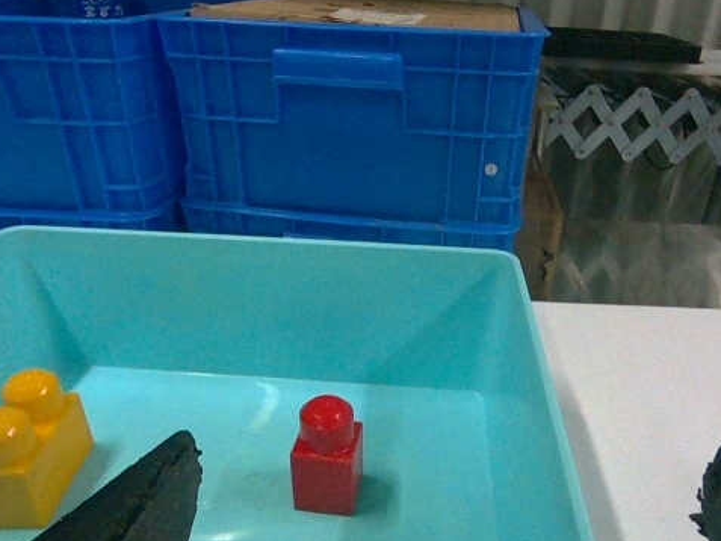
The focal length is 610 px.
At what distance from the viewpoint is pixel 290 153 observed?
0.542m

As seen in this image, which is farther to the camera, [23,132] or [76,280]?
[23,132]

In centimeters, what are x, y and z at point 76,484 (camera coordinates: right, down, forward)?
(-14.9, 11.3, 31.8)

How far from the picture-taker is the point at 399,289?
373 millimetres

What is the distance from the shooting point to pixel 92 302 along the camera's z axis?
1.317 ft

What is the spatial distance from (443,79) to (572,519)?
1.277ft

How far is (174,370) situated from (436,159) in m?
0.272

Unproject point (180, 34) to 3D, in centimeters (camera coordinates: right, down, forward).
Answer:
(-14.5, -19.1, 51.5)

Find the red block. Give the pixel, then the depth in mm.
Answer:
[330, 455], 283 mm

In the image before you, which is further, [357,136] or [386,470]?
[357,136]

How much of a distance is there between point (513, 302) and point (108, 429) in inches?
9.74

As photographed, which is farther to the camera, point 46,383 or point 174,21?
point 174,21

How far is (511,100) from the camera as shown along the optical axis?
493 mm

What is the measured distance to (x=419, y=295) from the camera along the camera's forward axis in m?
0.372

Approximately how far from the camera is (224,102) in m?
0.534

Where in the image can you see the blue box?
[552,443]

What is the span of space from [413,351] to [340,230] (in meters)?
0.197

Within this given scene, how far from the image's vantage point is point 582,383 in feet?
1.305

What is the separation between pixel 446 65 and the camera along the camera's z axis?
48.5 centimetres

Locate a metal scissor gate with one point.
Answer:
(690,124)
